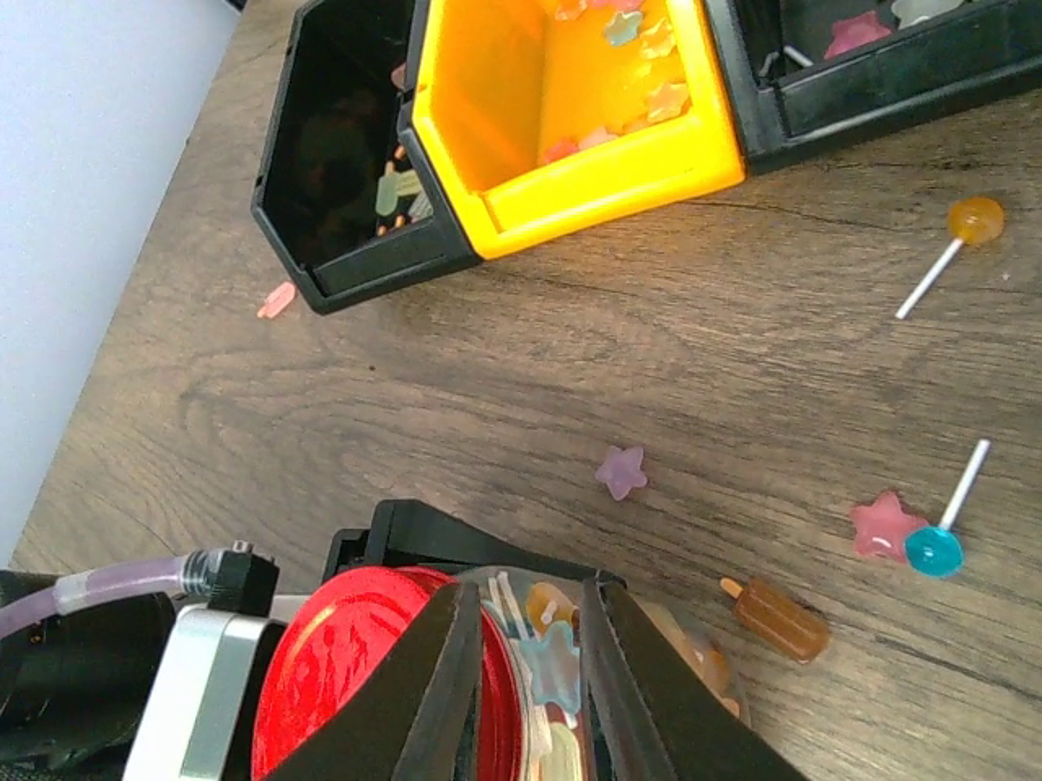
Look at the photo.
Prompt: Compute the depth of the lollipop in camera coordinates.
Response: 19.4 cm

Prompt: Hey, how wide's the orange popsicle?
Response: 1.6 cm

Prompt: Check whether the width of the purple star is under 3 cm.
Response: yes

Prompt: Which has the larger depth value, the lid or the purple star?
Response: the purple star

